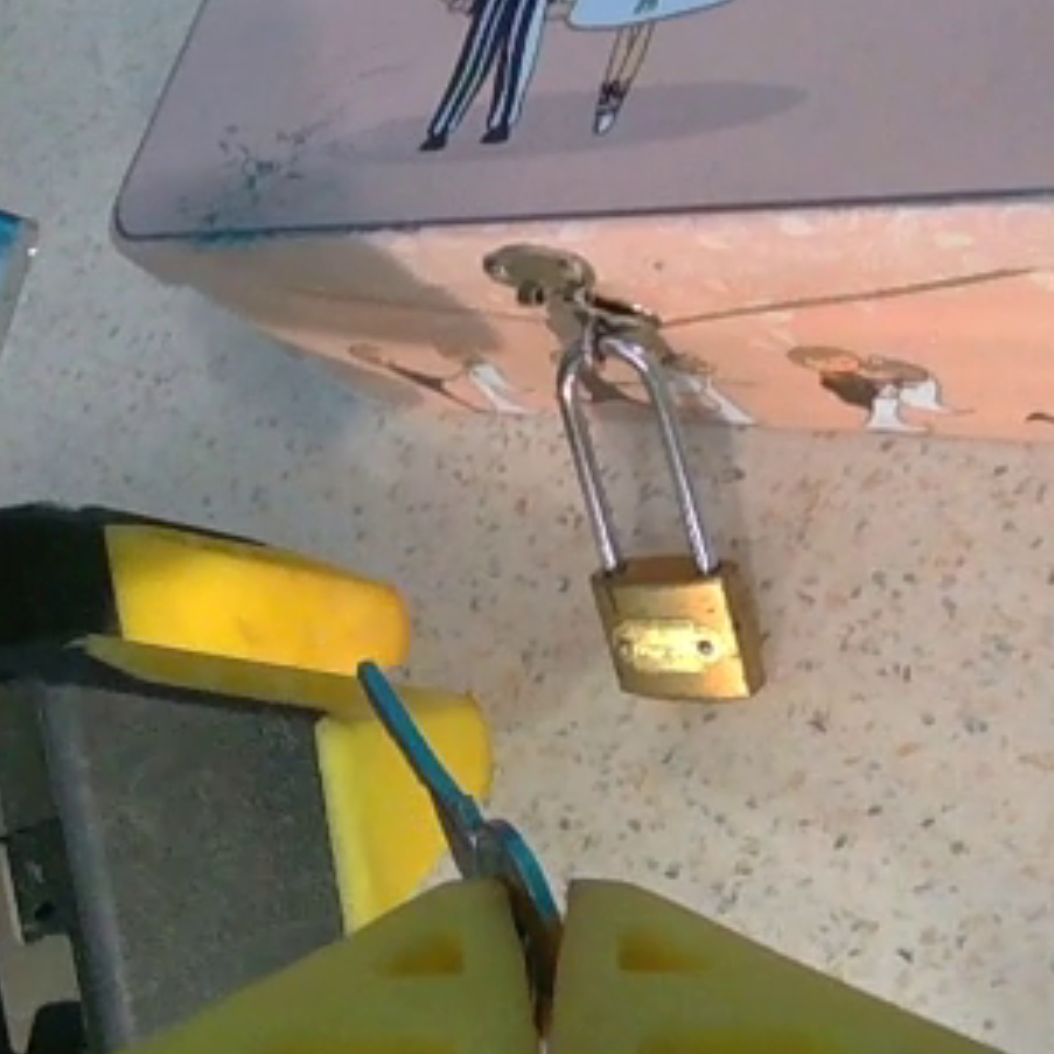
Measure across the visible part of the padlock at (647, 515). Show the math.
Real size ≈ 7.3 cm
Opposite edges: (594, 328), (700, 698)
Apparent size = √((700 - 594)² + (698 - 328)²) = 385 px
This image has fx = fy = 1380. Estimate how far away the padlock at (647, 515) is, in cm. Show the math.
Depth = focal length × real size / apparent size = 1380 × 7.3 / 385 = 26.2 cm
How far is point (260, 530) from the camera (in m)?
0.37
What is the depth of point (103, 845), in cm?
17.2
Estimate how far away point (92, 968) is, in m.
0.17
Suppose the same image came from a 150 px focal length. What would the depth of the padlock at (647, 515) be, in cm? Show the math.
Depth = focal length × real size / apparent size = 150 × 7.3 / 385 = 2.8 cm
